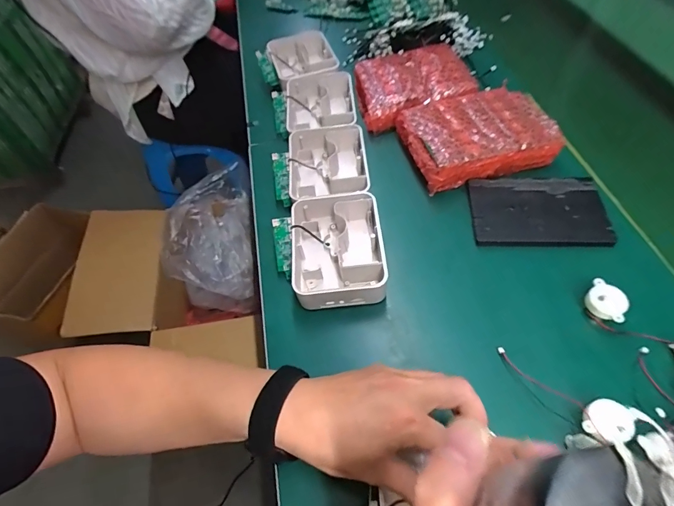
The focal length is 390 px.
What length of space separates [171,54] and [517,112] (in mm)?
710

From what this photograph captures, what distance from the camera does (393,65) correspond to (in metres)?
0.587

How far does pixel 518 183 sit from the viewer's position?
485 mm

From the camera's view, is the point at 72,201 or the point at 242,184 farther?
the point at 72,201

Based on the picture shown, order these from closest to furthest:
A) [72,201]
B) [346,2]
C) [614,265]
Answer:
[614,265]
[346,2]
[72,201]

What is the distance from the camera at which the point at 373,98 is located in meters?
0.550

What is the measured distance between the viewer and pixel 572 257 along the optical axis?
1.406 ft

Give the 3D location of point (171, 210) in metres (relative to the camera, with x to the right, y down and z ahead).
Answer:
(-0.410, -0.105, 0.967)

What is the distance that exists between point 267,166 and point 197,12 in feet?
1.410

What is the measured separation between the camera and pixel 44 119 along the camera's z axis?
1.488m

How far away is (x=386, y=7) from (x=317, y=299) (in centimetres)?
63.5

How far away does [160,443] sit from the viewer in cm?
32.0

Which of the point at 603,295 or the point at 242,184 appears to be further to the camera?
the point at 242,184

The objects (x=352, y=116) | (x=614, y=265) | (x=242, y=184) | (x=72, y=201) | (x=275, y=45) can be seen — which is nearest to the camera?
(x=614, y=265)

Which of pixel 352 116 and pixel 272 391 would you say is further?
pixel 352 116

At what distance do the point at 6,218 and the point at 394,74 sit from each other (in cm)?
156.7

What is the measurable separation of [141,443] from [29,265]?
99.1cm

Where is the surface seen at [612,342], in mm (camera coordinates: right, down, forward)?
(268, 87, 379)

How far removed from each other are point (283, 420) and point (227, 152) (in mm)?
963

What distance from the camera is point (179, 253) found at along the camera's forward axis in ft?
3.096

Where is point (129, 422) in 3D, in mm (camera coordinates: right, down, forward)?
(-162, 132, 305)

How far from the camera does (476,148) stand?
475mm

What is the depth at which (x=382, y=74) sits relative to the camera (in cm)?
57.6
